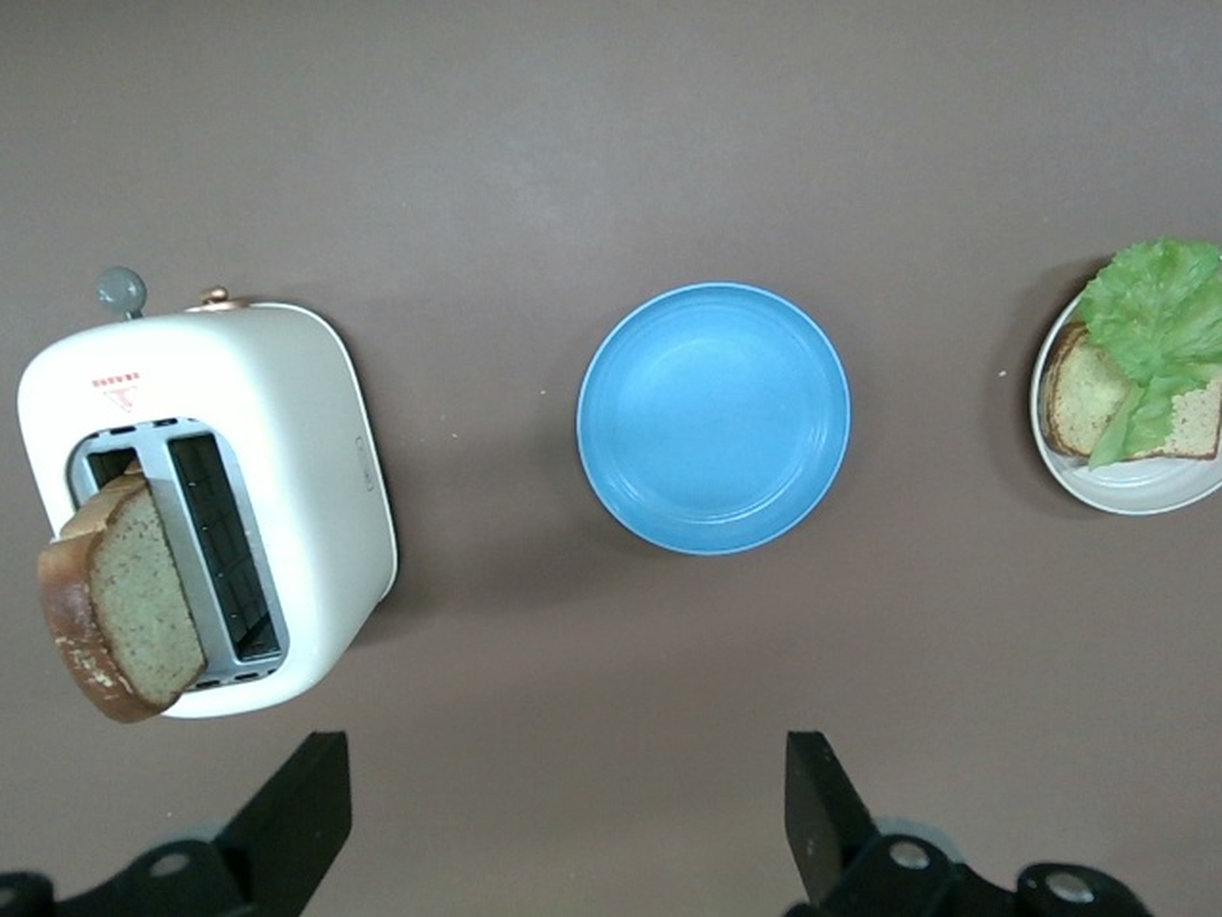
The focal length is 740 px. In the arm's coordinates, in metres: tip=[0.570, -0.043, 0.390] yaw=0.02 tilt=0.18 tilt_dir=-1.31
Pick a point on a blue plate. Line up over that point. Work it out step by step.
Blue plate: at (715, 415)
Going straight down, the gripper lands at: (579, 419)
Error right in the image ≈ 0.100 m
Error up in the image ≈ -0.004 m
Image right, in the arm's axes = (cos(yaw), sin(yaw)) = (cos(0.02), sin(0.02)) = (1.000, 0.020)
Image up, in the arm's axes = (-sin(yaw), cos(yaw)) = (-0.020, 1.000)
Move = error right × image right + error up × image up = 0.100 × (1.000, 0.020) + (-0.004) × (-0.020, 1.000) = (0.100, -0.002) m
Goal = tip + move = (0.570, -0.043) + (0.100, -0.002) = (0.670, -0.045) m
Length of the move = √(0.100² + (-0.002)²) = 0.100 m
Lined up before moving (within 0.02 m)? 0.100 ≥ 0.02, so no
